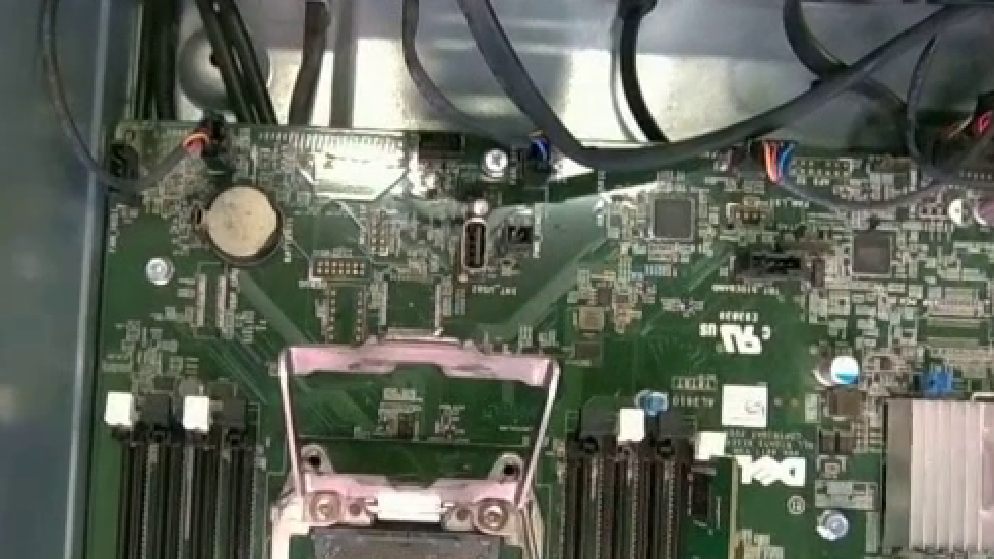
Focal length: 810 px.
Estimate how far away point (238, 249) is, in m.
0.225
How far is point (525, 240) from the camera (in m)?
0.226
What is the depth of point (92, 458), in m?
0.227
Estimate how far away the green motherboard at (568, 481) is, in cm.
23.0
